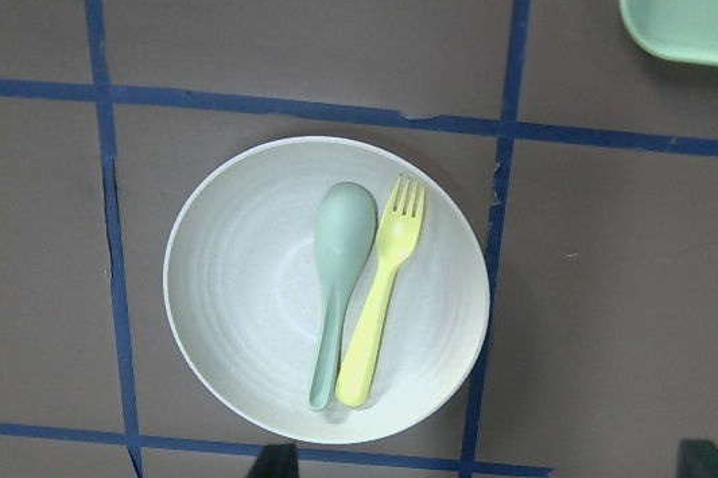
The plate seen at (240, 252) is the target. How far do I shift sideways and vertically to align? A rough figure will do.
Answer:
14 cm left, 2 cm up
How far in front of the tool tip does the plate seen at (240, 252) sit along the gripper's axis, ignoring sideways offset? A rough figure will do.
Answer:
24 cm
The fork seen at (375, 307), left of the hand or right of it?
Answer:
Left
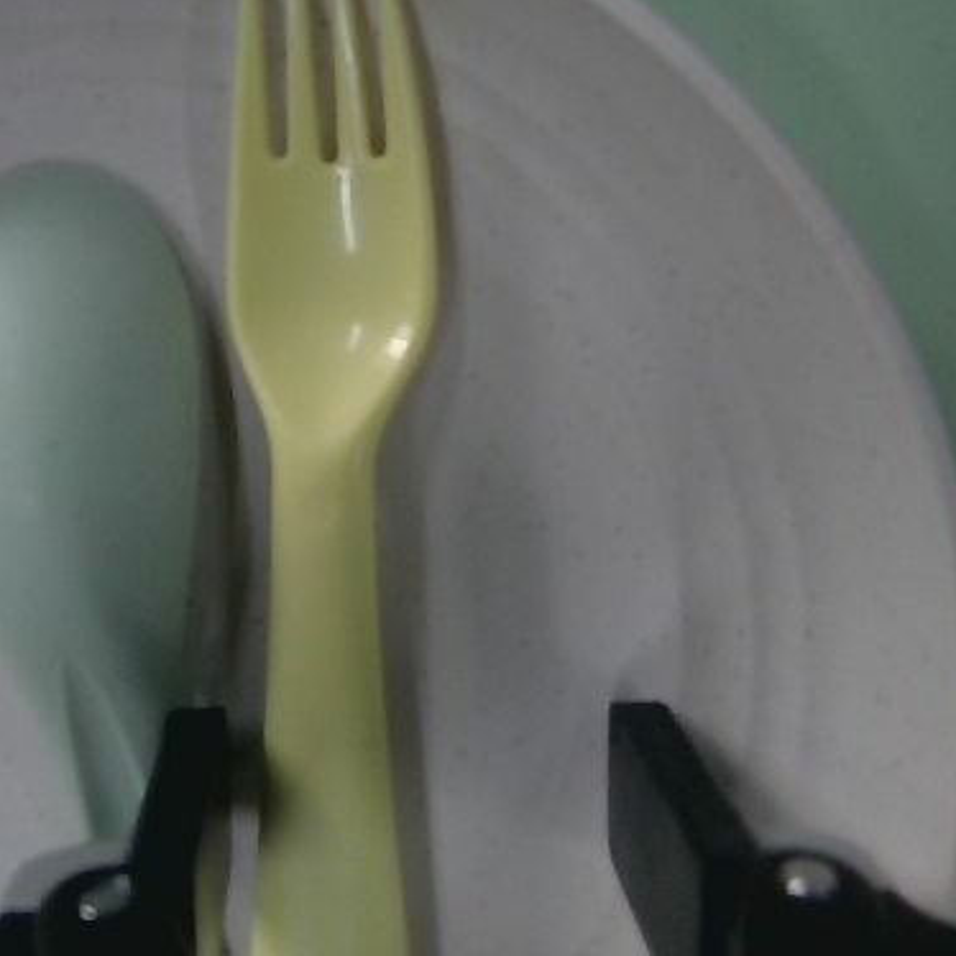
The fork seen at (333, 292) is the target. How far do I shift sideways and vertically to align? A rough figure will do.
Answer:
1 cm left, 7 cm up
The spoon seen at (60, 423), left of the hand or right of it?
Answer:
Left
